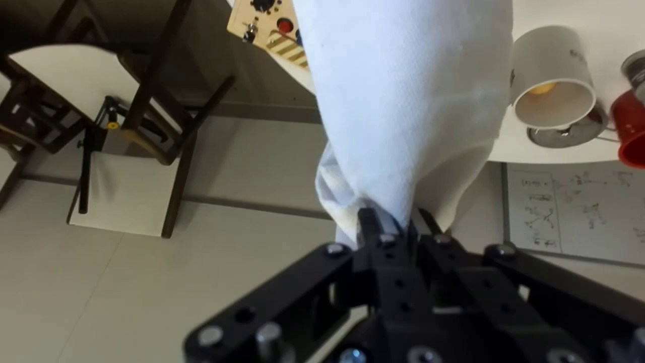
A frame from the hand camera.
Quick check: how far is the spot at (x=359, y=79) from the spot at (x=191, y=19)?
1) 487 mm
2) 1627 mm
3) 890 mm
2)
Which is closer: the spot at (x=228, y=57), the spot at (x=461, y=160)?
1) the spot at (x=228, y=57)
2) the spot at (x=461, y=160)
2)
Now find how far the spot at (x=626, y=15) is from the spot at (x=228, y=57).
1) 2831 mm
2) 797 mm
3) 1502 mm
3)
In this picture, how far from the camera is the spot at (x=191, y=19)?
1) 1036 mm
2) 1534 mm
2)
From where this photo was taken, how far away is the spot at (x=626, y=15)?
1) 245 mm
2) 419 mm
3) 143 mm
2)
